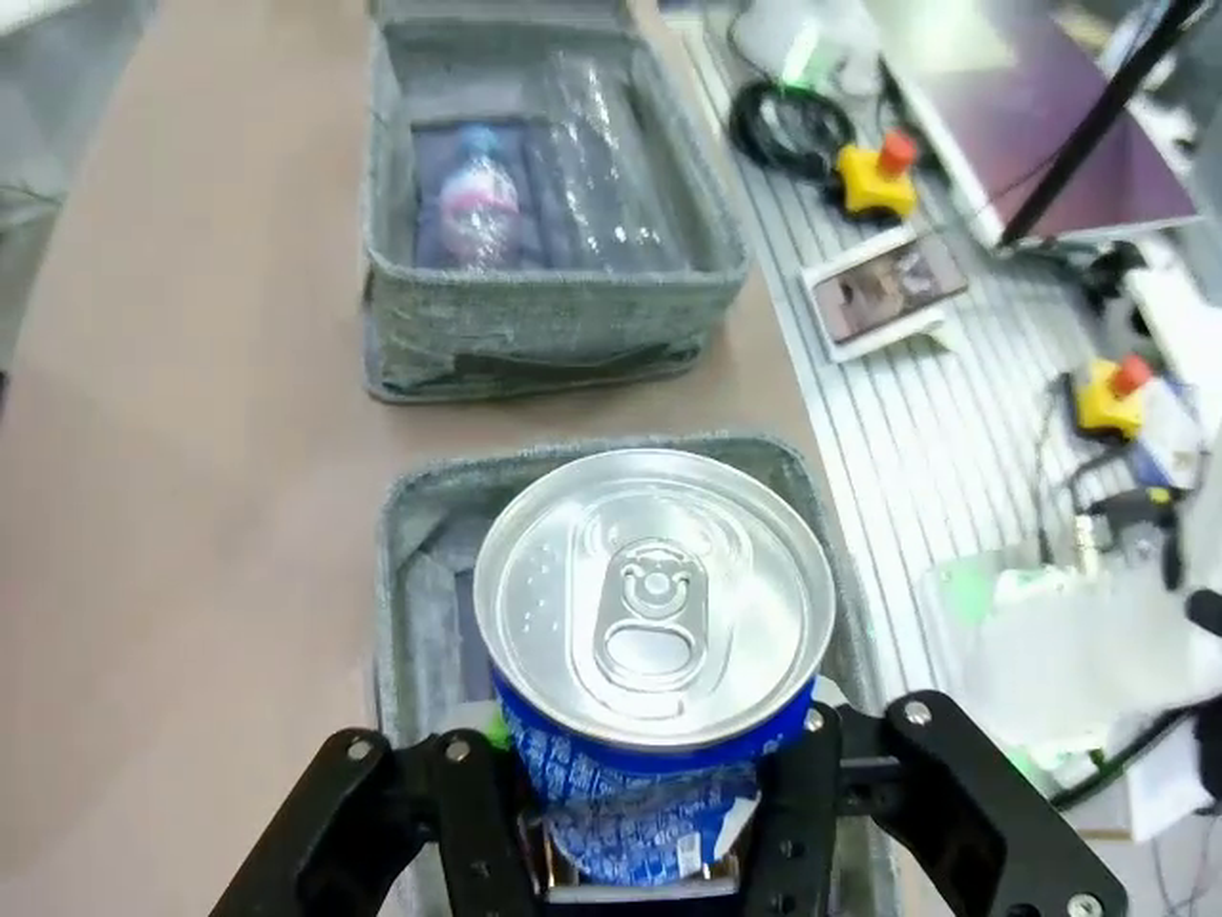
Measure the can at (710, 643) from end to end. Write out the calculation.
Actual size ~ 5.1 cm
Edges: (502, 708), (832, 606)
Apparent size = sqrt((832 - 502)**2 + (708 - 606)**2) = 345 px
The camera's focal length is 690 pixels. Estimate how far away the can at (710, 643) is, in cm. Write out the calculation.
Depth = focal length * actual size / apparent size = 690 * 5.1 / 345 = 10.2 cm
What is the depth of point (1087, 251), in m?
0.732
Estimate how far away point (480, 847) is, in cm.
8.2
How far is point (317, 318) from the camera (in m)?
0.436
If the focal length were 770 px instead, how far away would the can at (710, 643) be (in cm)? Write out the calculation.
Depth = focal length * actual size / apparent size = 770 * 5.1 / 345 = 11.4 cm
